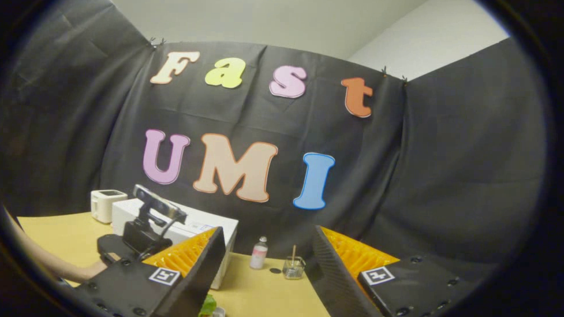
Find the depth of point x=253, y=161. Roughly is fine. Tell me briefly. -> Point x=253, y=161 lies at roughly 0.82 meters from the camera.
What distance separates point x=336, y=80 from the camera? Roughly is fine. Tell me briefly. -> The camera depth at point x=336, y=80 is 0.92 meters.
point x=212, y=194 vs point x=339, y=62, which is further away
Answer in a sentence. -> Of point x=212, y=194 and point x=339, y=62, the one farther from the camera is point x=339, y=62.
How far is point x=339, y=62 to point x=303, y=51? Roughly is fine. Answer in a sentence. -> Measured in 3D, the distance from point x=339, y=62 to point x=303, y=51 is 0.23 meters.
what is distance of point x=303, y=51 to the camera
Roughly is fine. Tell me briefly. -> In camera coordinates, point x=303, y=51 has a depth of 0.94 meters.
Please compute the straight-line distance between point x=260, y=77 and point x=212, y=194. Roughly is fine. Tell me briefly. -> From point x=260, y=77 to point x=212, y=194 it is 0.72 meters.
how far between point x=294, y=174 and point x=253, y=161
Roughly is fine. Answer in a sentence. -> The direct distance between point x=294, y=174 and point x=253, y=161 works out to 0.20 meters.
